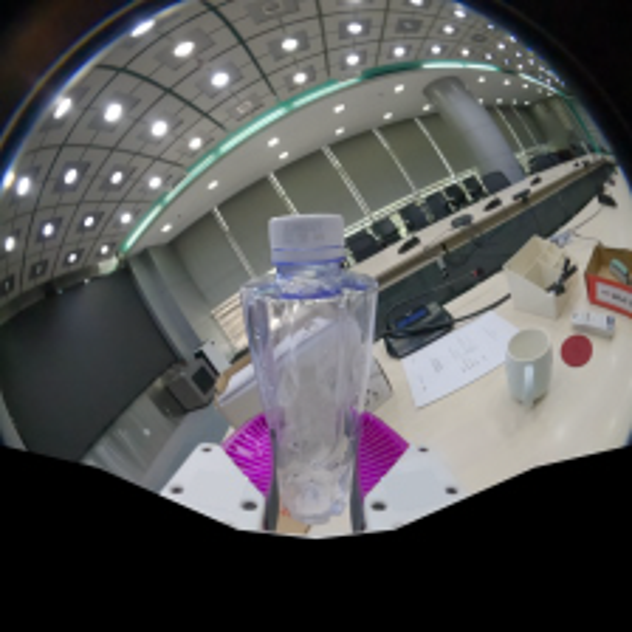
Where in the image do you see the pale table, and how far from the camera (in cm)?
(466, 424), 32.9 cm

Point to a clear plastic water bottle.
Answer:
[308,354]

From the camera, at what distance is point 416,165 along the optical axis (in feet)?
15.424

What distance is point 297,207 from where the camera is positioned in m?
4.871

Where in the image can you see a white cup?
(529, 359)

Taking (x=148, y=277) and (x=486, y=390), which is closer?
(x=486, y=390)

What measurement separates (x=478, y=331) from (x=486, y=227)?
1532mm

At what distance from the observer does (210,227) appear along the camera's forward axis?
15.732 ft

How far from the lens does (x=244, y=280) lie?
5.100 m

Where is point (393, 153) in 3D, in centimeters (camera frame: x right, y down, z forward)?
(177.0, -374.6, 463.3)

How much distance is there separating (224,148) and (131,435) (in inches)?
167.47

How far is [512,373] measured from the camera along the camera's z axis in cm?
27.7

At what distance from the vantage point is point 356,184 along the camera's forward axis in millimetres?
4808

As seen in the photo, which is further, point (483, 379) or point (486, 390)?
point (483, 379)

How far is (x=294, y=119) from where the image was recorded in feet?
9.013

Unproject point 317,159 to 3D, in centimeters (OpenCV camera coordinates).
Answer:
(-0.3, -340.3, 463.4)

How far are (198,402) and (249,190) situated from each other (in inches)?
168.55

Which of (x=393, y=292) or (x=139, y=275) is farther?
(x=139, y=275)

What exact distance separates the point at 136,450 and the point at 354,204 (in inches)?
235.24

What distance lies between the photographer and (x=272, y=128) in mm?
2726
